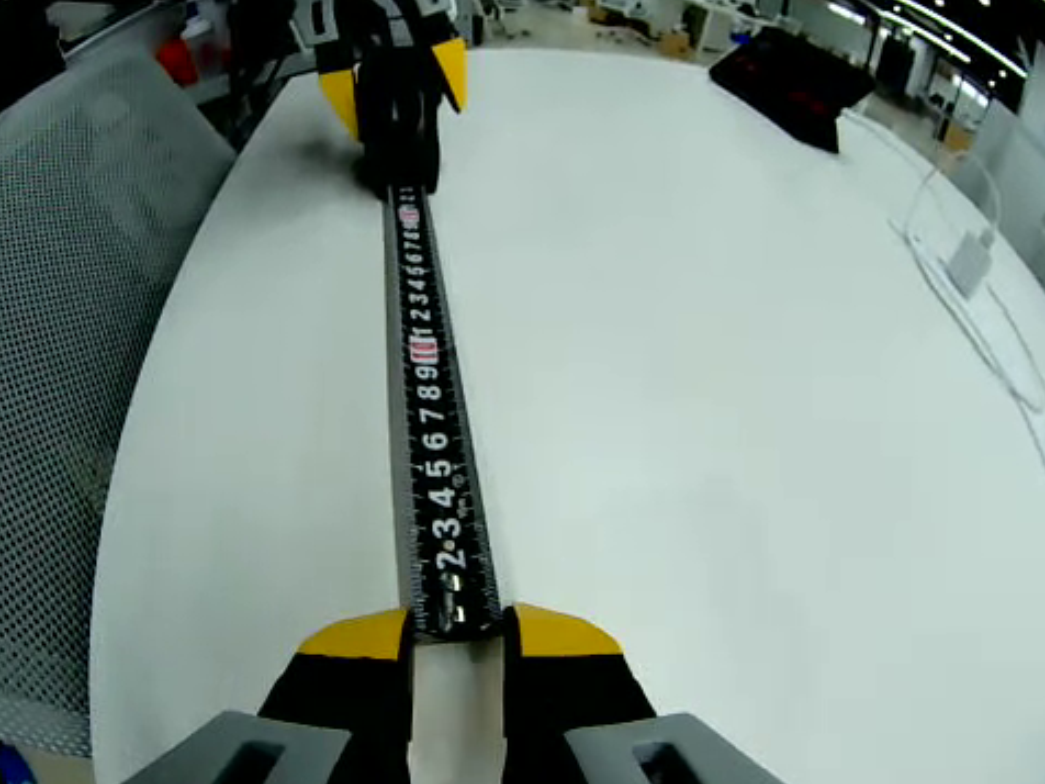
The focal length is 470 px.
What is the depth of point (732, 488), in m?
0.147
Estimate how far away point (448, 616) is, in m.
0.114
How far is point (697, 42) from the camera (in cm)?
297.8
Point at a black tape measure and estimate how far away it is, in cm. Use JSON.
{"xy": [451, 583], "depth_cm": 12.1}
